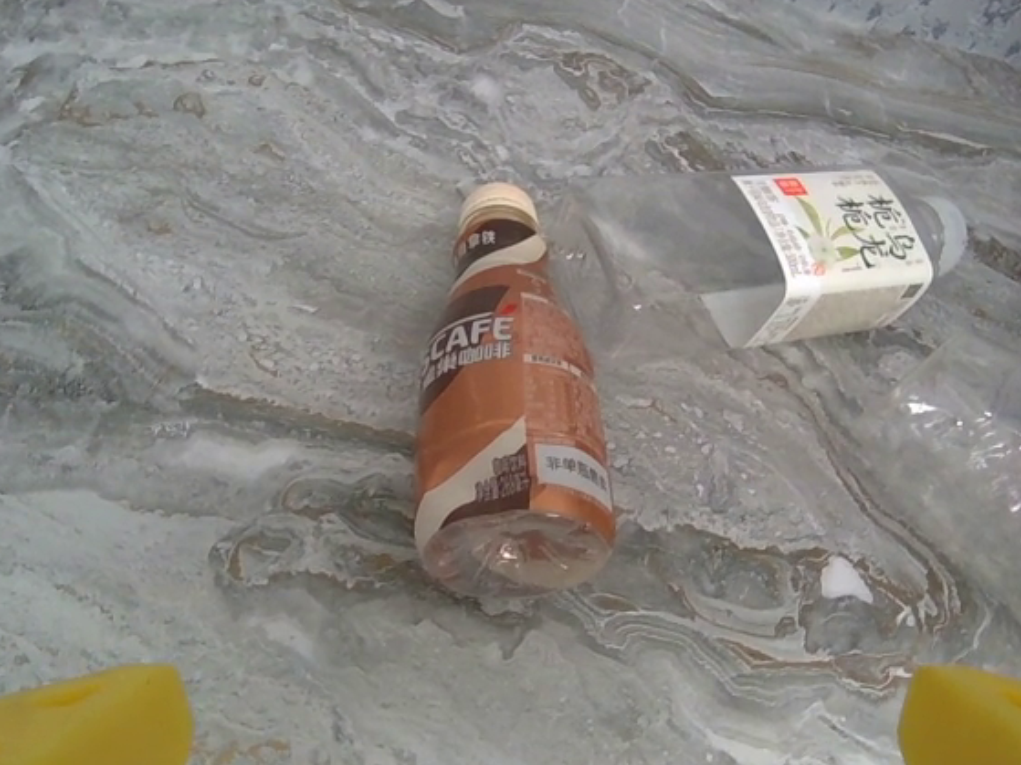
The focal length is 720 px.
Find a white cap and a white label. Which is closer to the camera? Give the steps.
White cap: pixel (948, 212), depth ≈ 32.7 cm
White label: pixel (855, 261), depth ≈ 28.9 cm
Comparison: 28.9 < 32.7
Answer: white label
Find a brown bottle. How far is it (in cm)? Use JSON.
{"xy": [514, 519], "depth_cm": 19.0}
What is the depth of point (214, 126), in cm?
31.3
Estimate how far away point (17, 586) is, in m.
0.209
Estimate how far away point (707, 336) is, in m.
0.316
